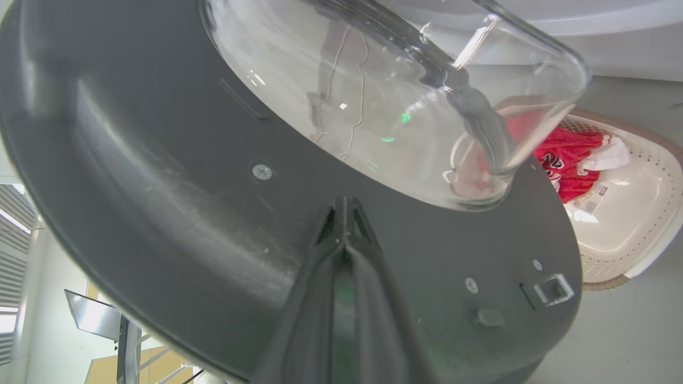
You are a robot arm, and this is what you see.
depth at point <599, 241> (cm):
44.6
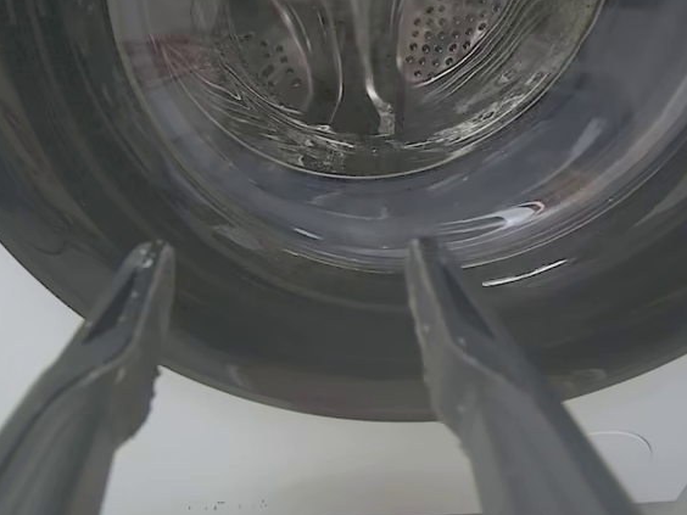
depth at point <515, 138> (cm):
39.2
